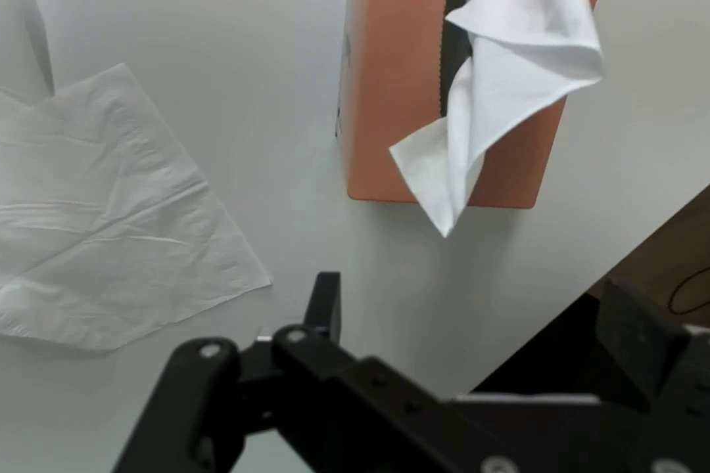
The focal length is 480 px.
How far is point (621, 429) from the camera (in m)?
0.09
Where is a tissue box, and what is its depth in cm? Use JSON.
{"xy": [407, 48], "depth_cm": 23.9}
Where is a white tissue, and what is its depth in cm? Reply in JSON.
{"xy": [106, 250], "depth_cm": 39.6}
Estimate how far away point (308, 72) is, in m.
0.36
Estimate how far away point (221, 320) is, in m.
0.45
